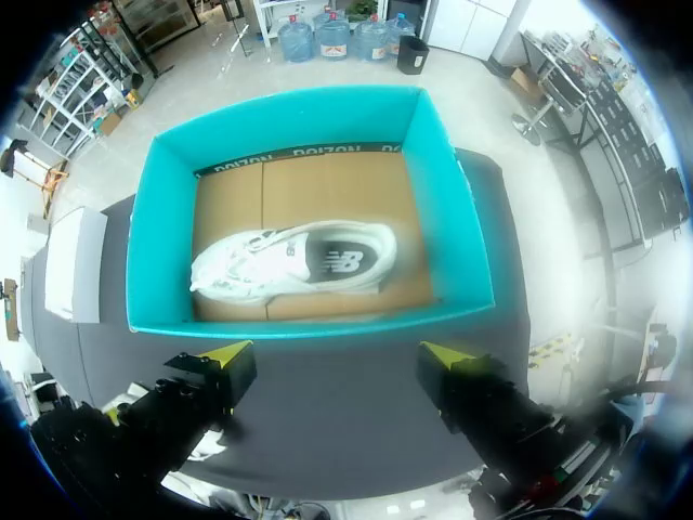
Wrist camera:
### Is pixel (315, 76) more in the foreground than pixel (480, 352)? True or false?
False.

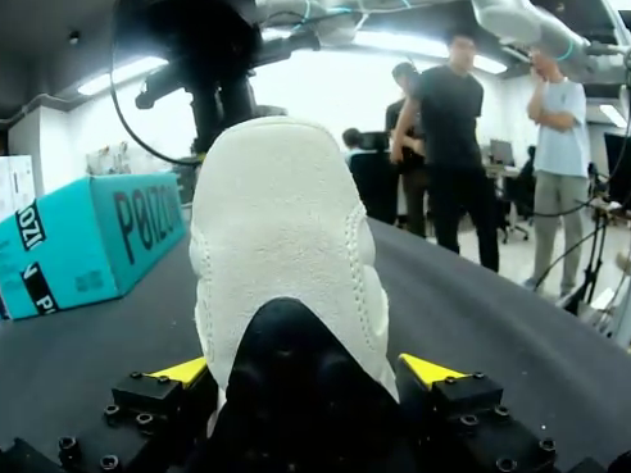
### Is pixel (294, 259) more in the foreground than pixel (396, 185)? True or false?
True.

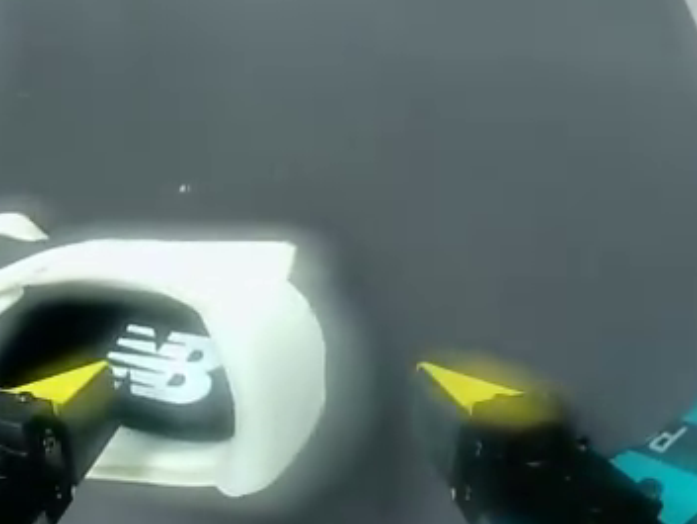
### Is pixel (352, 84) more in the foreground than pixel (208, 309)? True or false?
False.

